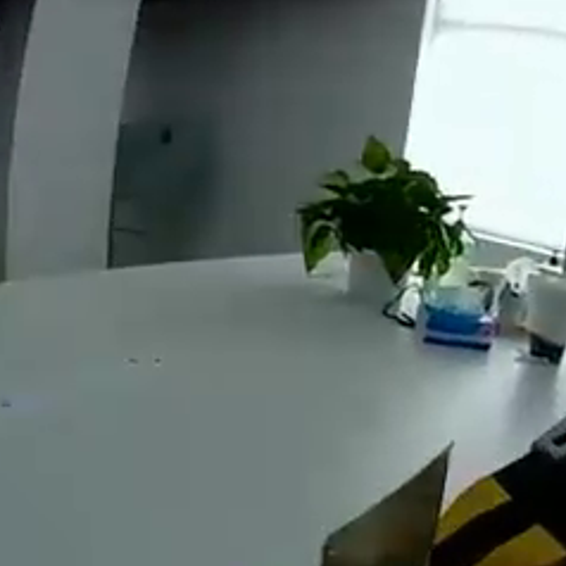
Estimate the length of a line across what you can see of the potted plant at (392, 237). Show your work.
Physical span ~ 32.4 cm
Opposite edges: (326, 193), (443, 271)
Span in pixels = sqrt((443 - 326)**2 + (271 - 193)**2) = 141 px
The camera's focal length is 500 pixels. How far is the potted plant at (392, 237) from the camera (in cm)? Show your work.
Depth = focal length * physical span / span in pixels = 500 * 32.4 / 141 = 114.9 cm
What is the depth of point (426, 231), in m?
1.081
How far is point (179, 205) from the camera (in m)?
3.072
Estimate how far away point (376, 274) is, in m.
1.120
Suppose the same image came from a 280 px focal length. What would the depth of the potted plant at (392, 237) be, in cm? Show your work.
Depth = focal length * physical span / span in pixels = 280 * 32.4 / 141 = 64.3 cm
